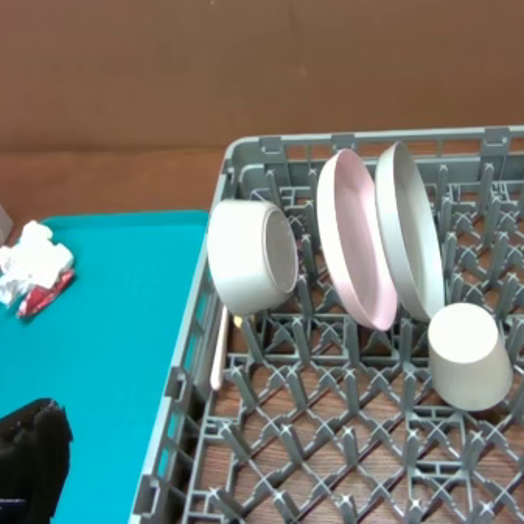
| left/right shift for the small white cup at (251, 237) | 5 cm left. |
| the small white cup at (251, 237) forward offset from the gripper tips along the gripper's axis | 34 cm. |
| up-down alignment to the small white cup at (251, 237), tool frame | 11 cm down. |
